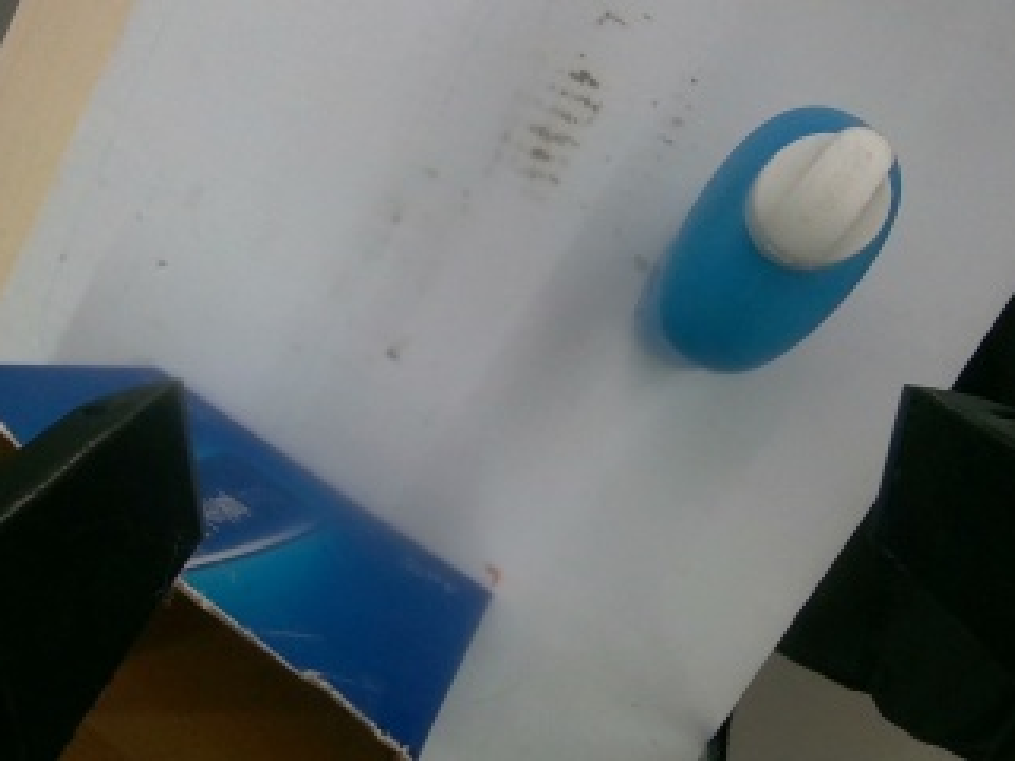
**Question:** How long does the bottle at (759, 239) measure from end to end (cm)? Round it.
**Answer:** 8 centimeters

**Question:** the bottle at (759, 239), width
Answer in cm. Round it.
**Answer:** 5 centimeters

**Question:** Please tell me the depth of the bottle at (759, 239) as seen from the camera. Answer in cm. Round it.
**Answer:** 18 centimeters

